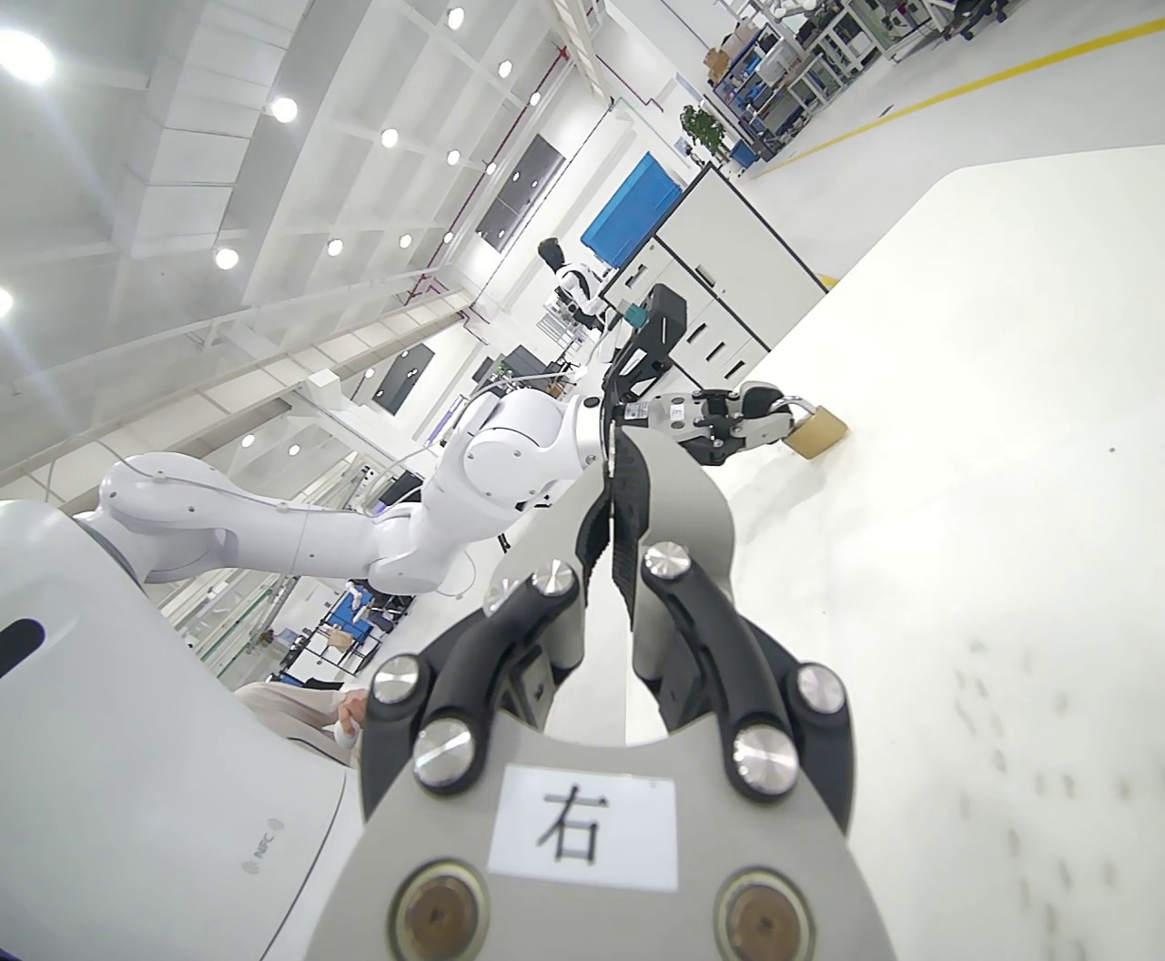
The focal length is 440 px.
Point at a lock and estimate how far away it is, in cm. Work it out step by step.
Location: (816, 431)
Edges: (791, 447), (819, 407)
Size in pixels = sqrt((819 - 791)^2 + (447 - 407)^2) = 49 px
Actual size ≈ 4.1 cm
Depth = focal length * actual size / size in pixels = 440 * 4.1 / 49 = 36.8 cm
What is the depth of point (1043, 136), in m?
1.475
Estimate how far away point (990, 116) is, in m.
1.891
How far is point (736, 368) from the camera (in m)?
2.368
